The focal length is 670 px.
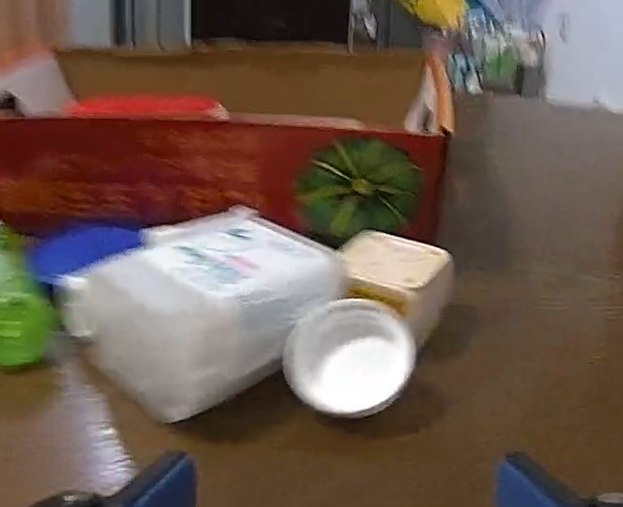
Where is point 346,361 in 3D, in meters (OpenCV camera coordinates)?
(0.011, 0.036, 0.221)

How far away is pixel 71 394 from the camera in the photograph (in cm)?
23.7

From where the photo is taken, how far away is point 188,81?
0.528 m

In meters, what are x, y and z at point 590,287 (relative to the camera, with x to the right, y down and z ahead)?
(0.141, 0.016, 0.320)

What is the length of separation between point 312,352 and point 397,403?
40mm

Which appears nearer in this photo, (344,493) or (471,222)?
(344,493)

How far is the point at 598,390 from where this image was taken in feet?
0.808

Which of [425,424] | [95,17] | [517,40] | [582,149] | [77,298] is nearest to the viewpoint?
[425,424]

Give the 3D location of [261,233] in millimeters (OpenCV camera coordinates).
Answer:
(-20, -8, 266)

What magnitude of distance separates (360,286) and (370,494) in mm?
85

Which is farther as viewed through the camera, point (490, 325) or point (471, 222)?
point (471, 222)

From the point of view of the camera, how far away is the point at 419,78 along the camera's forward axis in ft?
1.657

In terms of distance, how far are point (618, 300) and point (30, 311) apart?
0.270 meters

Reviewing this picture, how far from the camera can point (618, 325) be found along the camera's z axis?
11.44 inches

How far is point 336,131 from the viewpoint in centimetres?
30.5

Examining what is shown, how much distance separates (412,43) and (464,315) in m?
2.928

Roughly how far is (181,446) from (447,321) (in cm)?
13.1

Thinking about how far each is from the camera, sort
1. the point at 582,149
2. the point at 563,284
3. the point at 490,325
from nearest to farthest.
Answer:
the point at 490,325, the point at 563,284, the point at 582,149

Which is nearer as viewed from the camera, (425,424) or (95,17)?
(425,424)

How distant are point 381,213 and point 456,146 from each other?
22.9cm

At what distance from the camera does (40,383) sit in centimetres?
24.3

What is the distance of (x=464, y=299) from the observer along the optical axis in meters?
0.307

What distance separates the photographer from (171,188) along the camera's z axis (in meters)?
0.330
